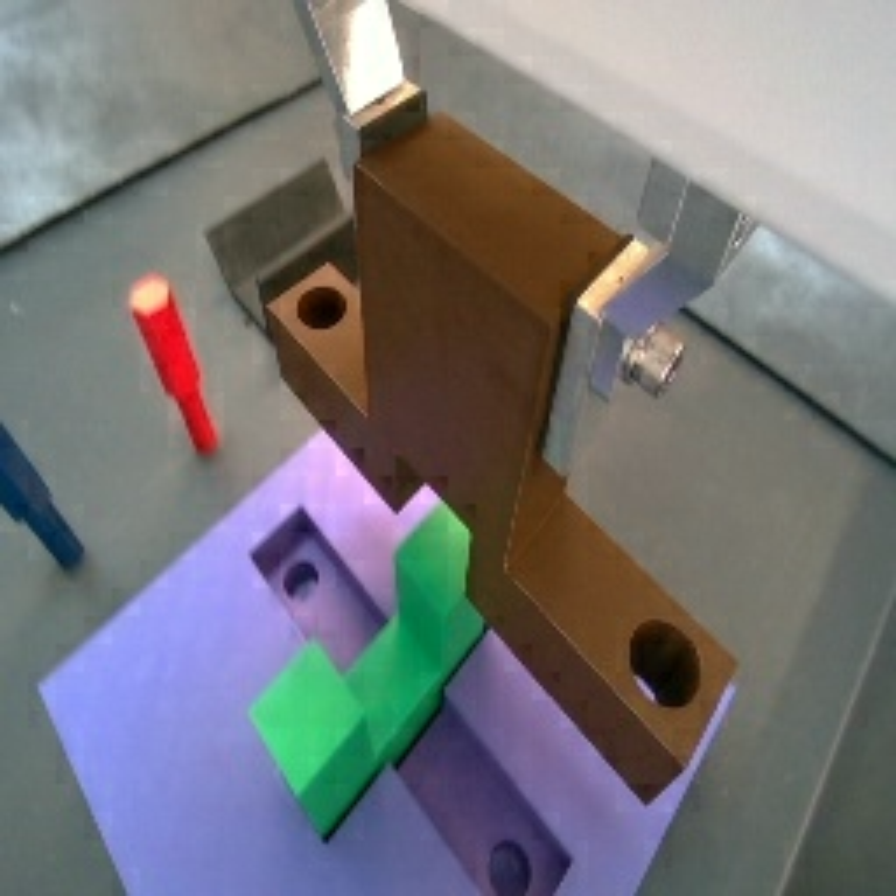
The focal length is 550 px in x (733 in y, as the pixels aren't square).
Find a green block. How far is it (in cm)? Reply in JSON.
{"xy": [309, 719], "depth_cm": 19.2}
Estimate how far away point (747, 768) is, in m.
0.289
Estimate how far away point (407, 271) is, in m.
0.142
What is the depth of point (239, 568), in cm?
27.9
